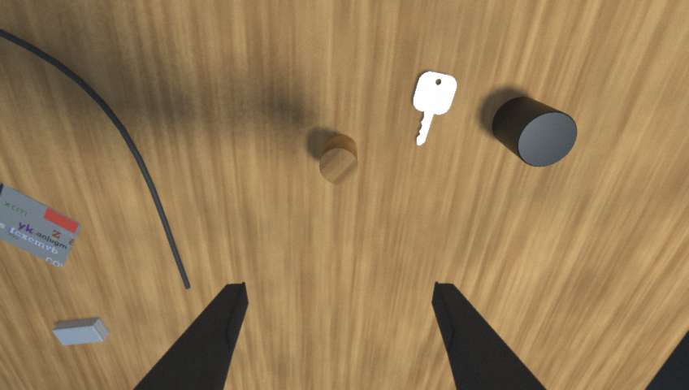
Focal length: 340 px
Query: Q: distance between the cylinder at x=339, y=159 and the card at x=36, y=227?
Result: around 0.250 m
Query: Q: distance between the key at x=432, y=98 and point x=398, y=151?
Result: around 0.041 m
Query: Q: distance between point x=563, y=374 and the block at x=81, y=331?
Result: around 0.452 m
Query: Q: distance between point x=300, y=162 and point x=352, y=4?
Result: around 0.102 m
Query: Q: distance between point x=60, y=175 and point x=239, y=220?
Result: around 0.130 m
Query: how far away is the key at x=432, y=98 from the camera in this shot
Result: around 0.213 m
Query: Report the depth value at point x=300, y=162.
Result: around 0.238 m
Query: From the camera, how far is the cylinder at x=339, y=159?
Result: around 0.206 m
